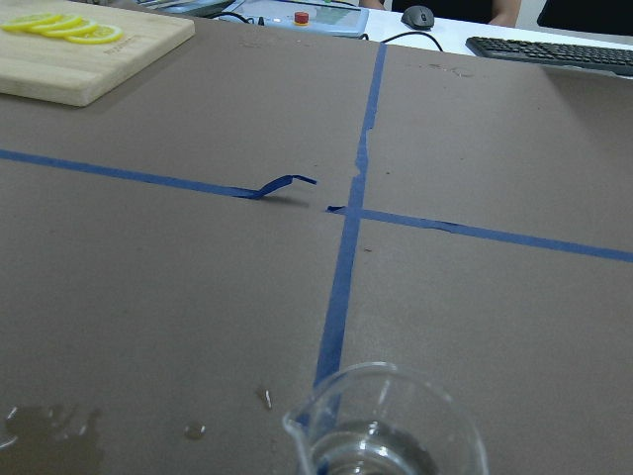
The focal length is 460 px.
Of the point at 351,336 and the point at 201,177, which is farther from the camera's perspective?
the point at 201,177

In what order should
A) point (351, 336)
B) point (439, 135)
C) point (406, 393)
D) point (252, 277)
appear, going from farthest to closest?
point (439, 135)
point (252, 277)
point (351, 336)
point (406, 393)

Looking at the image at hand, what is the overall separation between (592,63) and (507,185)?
796mm

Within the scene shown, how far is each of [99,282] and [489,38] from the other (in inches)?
43.62

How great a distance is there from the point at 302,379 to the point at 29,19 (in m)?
0.49

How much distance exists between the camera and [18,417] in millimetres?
175

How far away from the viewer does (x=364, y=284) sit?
252mm

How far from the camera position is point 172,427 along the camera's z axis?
0.586 ft

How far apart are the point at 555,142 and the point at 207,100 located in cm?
32.4

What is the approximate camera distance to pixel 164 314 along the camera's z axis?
222mm

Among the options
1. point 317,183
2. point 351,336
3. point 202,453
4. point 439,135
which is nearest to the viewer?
point 202,453

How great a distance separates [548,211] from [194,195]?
249 millimetres

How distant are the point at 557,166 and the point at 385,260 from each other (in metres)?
0.21

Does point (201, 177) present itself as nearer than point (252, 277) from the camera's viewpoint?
No

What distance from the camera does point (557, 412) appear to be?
7.90 inches

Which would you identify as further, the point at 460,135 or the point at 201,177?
the point at 460,135

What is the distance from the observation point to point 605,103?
51.9 centimetres

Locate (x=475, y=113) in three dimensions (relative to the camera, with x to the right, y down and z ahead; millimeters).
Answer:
(157, -123, 457)

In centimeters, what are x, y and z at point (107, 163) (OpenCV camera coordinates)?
(-14.8, -5.1, 32.2)

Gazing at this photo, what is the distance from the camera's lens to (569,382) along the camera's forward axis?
213mm

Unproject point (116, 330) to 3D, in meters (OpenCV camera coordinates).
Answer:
(-0.093, 0.044, 0.212)

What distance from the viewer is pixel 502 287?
261mm

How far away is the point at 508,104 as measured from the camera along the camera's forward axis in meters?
0.48
